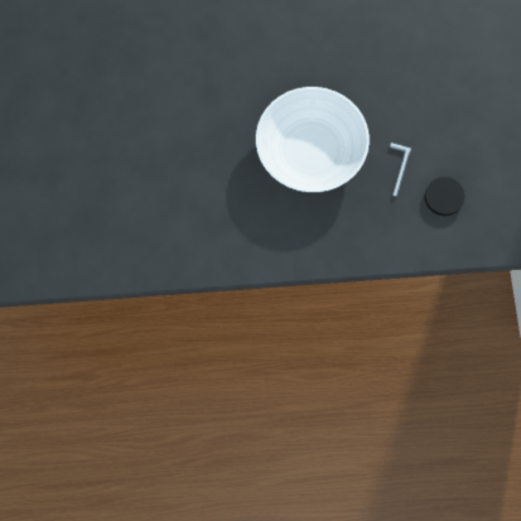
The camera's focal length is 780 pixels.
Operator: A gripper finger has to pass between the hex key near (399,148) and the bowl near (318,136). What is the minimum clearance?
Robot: 4.9 cm
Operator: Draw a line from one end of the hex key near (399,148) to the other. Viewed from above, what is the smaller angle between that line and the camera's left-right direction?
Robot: 72 degrees
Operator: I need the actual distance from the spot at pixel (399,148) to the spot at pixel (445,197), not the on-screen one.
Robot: 10.3 cm
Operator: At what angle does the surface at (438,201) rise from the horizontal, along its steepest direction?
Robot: 1 degree
